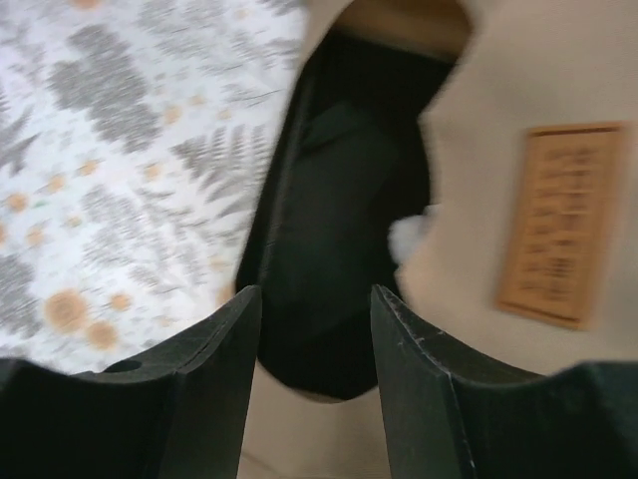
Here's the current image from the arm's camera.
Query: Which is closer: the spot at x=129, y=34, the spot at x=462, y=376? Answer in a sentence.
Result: The spot at x=129, y=34 and the spot at x=462, y=376 differ in depth, and the closer of them is the spot at x=462, y=376.
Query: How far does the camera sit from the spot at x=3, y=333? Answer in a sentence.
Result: In camera coordinates, the spot at x=3, y=333 has a depth of 38.1cm.
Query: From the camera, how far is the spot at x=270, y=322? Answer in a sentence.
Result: The spot at x=270, y=322 lies at roughly 36.7cm from the camera.
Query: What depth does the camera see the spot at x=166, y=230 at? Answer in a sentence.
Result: The spot at x=166, y=230 sits 38.4cm from the camera.
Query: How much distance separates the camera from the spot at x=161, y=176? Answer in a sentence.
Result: The spot at x=161, y=176 lies at roughly 38.3cm from the camera.
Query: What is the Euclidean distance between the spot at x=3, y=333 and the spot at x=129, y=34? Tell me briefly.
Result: Straight-line distance, the spot at x=3, y=333 to the spot at x=129, y=34: 31.8cm.
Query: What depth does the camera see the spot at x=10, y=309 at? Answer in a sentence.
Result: The distance between the camera and the spot at x=10, y=309 comes out to 38.1cm.
